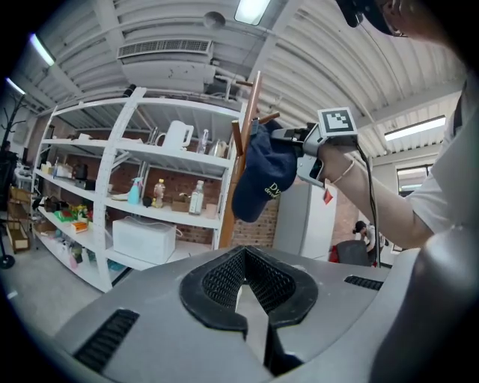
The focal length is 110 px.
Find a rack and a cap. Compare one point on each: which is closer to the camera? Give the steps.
Rack: pixel (241, 161), depth ≈ 29.6 cm
Cap: pixel (262, 179), depth ≈ 22.8 cm
Compare the depths: 22.8 < 29.6
Closer to the camera: cap
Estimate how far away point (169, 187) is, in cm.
117.8
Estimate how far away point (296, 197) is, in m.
1.195
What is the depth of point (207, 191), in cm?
131.5
